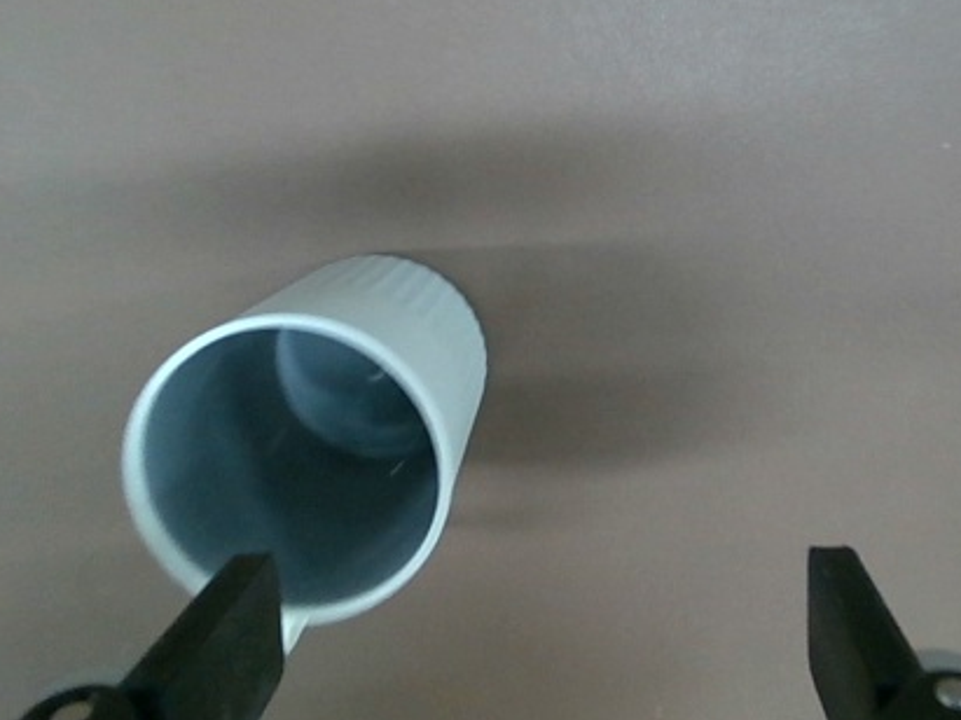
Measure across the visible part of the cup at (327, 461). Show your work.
True span ~ 8.2 cm
Endpoints: (246, 315), (398, 588)
Span in pixels = sqrt((398 - 246)**2 + (588 - 315)**2) = 312 px
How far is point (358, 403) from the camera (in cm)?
32.5
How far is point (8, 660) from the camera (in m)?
0.344
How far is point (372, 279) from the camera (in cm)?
28.0
